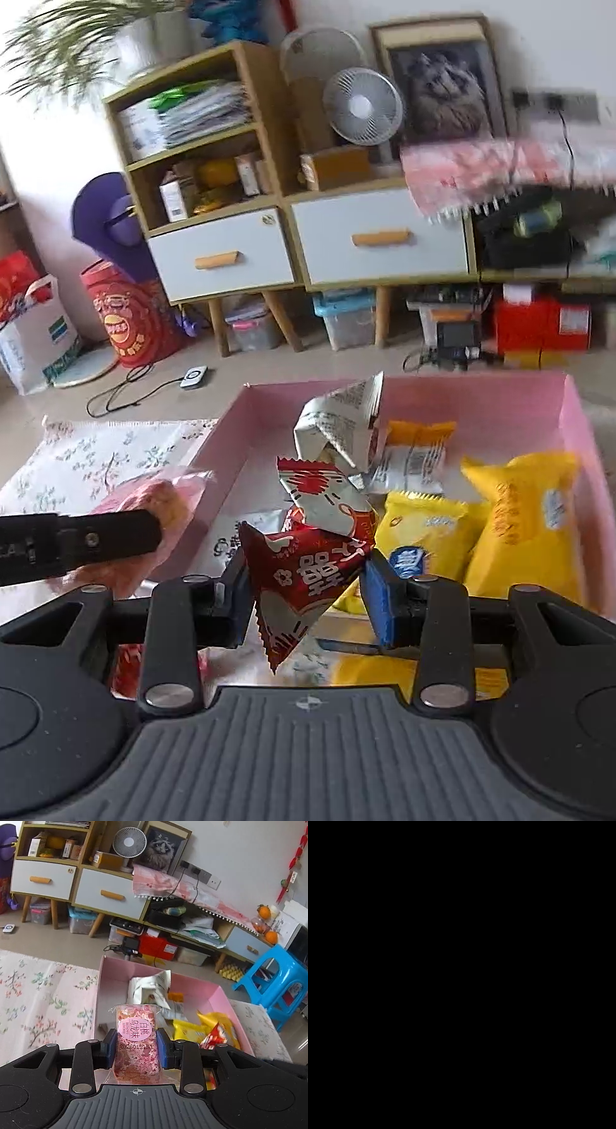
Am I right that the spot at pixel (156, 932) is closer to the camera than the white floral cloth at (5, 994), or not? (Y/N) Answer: N.
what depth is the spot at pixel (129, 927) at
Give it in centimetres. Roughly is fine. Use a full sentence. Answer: The image puts the spot at pixel (129, 927) at a depth of 103 cm.
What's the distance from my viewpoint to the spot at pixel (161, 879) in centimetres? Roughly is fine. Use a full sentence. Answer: The z-distance from the camera to the spot at pixel (161, 879) is 91 cm.
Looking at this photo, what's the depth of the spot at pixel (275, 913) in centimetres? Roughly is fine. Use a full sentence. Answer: From the viewpoint of this photo, the spot at pixel (275, 913) is 124 cm away.
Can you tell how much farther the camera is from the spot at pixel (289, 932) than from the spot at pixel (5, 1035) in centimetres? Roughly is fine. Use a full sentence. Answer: From the camera, the spot at pixel (289, 932) is more distant than the spot at pixel (5, 1035) by 95 cm.
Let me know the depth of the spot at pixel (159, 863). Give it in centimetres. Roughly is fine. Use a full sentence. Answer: From where the picture was taken, the spot at pixel (159, 863) is about 103 cm away.
